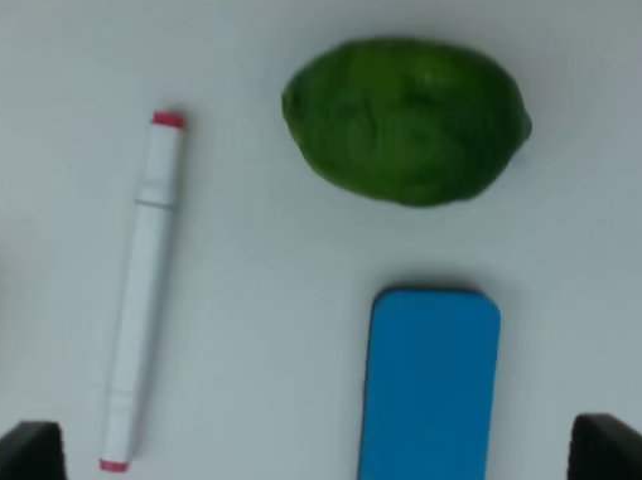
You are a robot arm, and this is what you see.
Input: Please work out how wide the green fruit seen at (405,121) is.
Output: 55mm.
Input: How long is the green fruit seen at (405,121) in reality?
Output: 86mm.
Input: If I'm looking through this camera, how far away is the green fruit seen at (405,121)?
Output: 250mm.
